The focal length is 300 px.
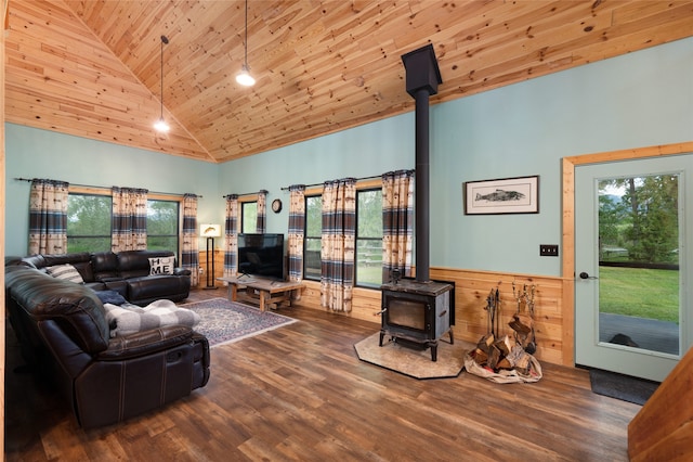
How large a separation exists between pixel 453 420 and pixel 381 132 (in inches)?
142

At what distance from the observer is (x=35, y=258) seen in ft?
14.5

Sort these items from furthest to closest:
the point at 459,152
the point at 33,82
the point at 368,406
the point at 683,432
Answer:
the point at 33,82 → the point at 459,152 → the point at 368,406 → the point at 683,432

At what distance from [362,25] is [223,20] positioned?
70.8 inches

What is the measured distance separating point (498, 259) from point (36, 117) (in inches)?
286

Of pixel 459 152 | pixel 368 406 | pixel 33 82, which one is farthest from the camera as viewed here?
pixel 33 82

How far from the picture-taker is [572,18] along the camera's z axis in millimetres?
2691

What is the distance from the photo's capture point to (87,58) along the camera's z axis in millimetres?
4816

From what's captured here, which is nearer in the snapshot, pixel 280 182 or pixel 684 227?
pixel 684 227

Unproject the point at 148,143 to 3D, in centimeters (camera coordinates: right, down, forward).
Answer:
(-401, -177, 613)

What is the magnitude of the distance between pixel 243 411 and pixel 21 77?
5972 millimetres

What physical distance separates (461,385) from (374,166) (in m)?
3.04

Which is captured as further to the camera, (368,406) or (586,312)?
(586,312)

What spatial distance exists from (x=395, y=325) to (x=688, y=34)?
3682mm

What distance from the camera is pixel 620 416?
2.19 meters

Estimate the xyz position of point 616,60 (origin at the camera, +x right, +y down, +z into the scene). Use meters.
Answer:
(2.55, -1.61, 2.85)

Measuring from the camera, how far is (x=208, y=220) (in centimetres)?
716

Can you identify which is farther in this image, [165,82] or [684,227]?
[165,82]

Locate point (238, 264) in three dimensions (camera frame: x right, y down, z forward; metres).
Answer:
(-2.10, 0.64, 5.87)

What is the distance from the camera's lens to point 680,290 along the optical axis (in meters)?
2.60

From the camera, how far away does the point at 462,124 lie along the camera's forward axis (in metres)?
3.70

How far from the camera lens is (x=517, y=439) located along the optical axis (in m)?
1.96

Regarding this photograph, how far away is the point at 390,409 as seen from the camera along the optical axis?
90.5 inches
